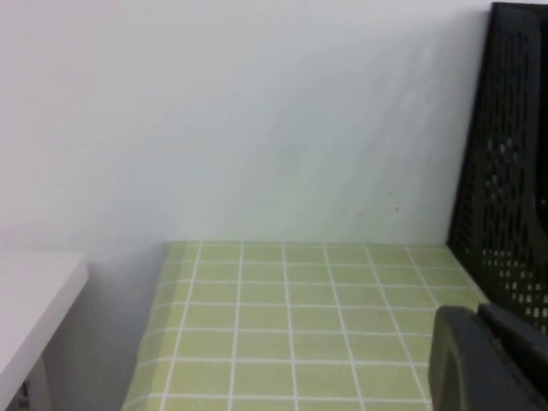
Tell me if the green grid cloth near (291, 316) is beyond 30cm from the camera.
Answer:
yes
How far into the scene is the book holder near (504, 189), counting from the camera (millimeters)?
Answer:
503
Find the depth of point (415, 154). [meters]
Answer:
0.606
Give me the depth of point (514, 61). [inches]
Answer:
19.1
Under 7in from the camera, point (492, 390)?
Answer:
yes
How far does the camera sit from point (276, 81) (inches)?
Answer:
22.1
